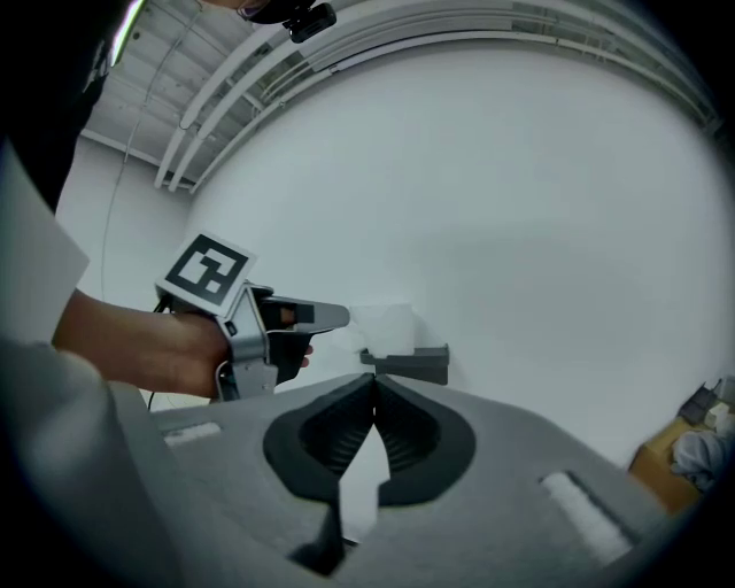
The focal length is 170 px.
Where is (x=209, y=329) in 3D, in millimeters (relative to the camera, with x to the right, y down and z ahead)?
(-123, 30, 104)

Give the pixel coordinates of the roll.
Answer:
(385, 326)

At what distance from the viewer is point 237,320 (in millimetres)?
111

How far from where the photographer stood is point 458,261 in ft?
1.17

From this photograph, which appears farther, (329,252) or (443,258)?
(329,252)

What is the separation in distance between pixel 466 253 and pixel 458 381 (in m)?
0.29

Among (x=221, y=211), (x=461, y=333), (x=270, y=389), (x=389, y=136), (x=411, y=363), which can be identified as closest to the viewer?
(x=270, y=389)

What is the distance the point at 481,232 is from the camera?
1.118 feet

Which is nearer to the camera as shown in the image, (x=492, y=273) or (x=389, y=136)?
(x=492, y=273)

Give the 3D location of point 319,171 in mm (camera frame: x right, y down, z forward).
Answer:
(-182, -437, 551)

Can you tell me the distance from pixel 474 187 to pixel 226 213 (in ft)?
4.16

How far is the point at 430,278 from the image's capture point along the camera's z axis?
379 mm

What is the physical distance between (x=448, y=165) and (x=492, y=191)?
133 millimetres

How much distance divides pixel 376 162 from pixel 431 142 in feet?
0.58

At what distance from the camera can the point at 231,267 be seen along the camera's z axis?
0.381ft

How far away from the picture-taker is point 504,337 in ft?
1.00

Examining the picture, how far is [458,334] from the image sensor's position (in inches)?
13.57

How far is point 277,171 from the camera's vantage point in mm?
667
